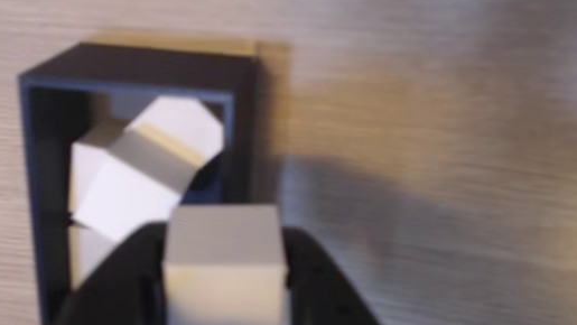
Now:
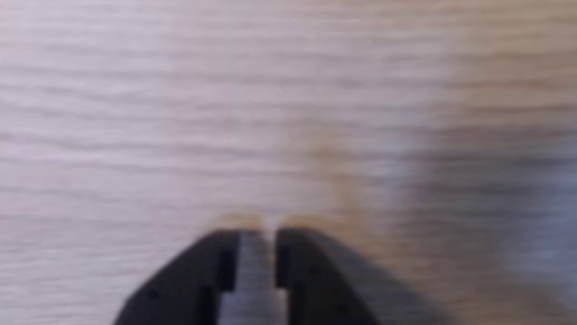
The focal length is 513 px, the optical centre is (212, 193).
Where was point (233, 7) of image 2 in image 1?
out of view
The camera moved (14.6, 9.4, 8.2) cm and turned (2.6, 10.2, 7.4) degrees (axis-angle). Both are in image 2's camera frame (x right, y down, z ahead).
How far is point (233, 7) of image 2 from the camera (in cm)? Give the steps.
In image 1: out of view, so can't triangulate
Depth by eye ≈ 11.7 cm
